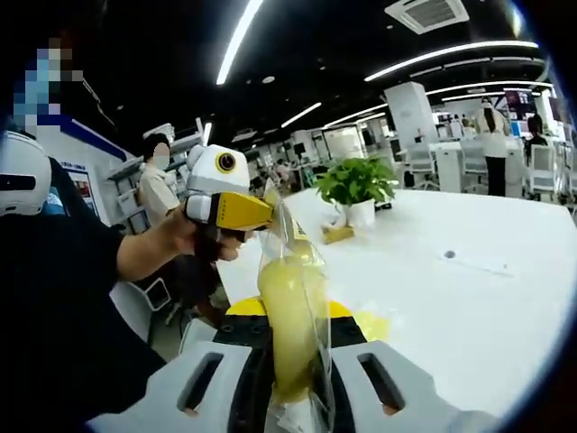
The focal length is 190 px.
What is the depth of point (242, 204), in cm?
12.4
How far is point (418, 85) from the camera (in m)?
3.504
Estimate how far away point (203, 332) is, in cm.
32.9
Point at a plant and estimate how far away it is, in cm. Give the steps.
Pixel: (359, 179)
Edges: (352, 158), (359, 202)
Size in pixels = √((359 − 352)² + (202 − 158)²) = 45 px
True size ≈ 18.1 cm
Depth = focal length × true size ÷ size in pixels = 190 × 18.1 ÷ 45 = 76.4 cm
